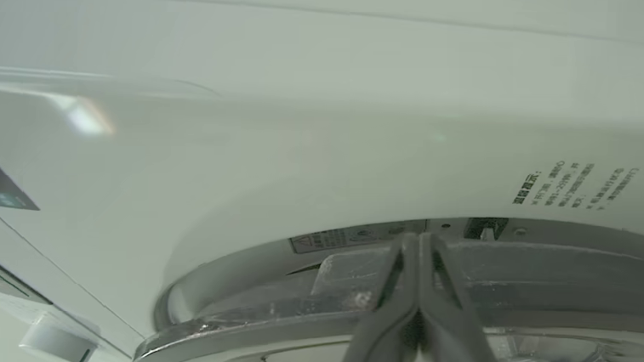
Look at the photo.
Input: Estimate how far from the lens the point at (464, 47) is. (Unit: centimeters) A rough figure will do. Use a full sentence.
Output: Seen from the camera, the point at (464, 47) lies at a depth of 16 centimeters.
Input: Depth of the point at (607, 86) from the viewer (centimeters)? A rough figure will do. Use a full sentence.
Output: In this image, the depth of the point at (607, 86) is roughly 15 centimeters.
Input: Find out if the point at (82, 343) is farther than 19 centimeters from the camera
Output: Yes
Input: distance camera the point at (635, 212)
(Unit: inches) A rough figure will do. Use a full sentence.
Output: Relative to the camera, the point at (635, 212) sits at a depth of 7 inches.
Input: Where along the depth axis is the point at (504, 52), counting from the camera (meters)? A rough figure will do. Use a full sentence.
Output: From where the picture was taken, the point at (504, 52) is about 0.16 meters away.
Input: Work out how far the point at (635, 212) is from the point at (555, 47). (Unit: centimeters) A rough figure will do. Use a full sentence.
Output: Going straight from the point at (635, 212) to the point at (555, 47) covers 9 centimeters.
